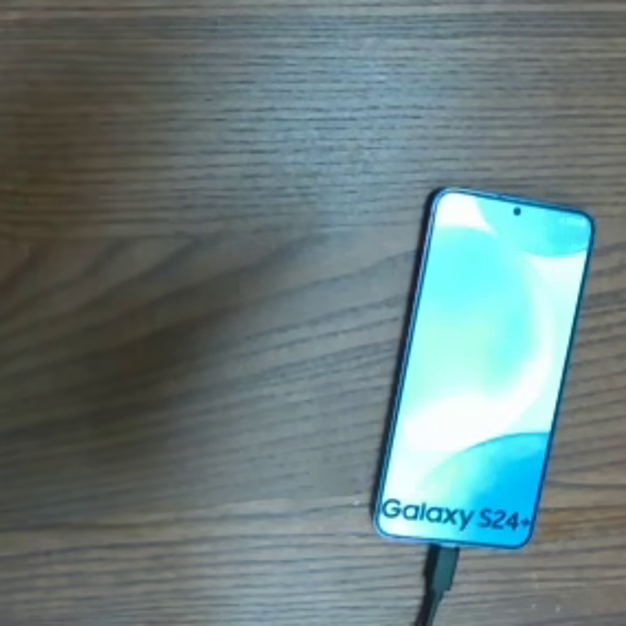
Question: How wide is the phone at 508,249, for grasping purposes?
A. 38 mm
B. 20 mm
C. 75 mm
Answer: C. 75 mm

Question: How far does the phone at 508,249 extend at its longest?
A. 455 mm
B. 268 mm
C. 158 mm
Answer: C. 158 mm

Question: Depth reading at the phone at 508,249?
A. 471 mm
B. 310 mm
Answer: B. 310 mm

